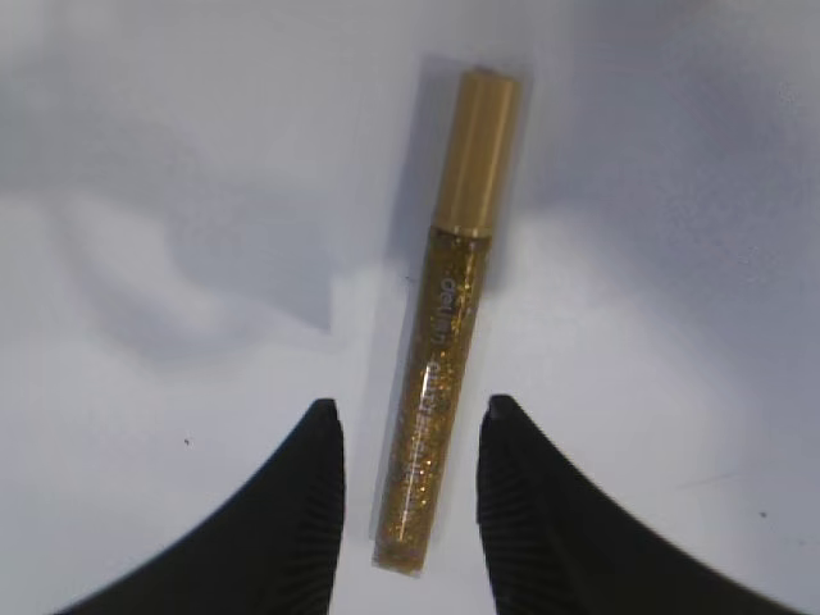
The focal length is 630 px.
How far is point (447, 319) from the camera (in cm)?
14.5
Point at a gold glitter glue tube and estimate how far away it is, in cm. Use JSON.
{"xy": [459, 240], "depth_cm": 13.6}
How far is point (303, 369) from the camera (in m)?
0.16
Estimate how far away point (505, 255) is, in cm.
14.7
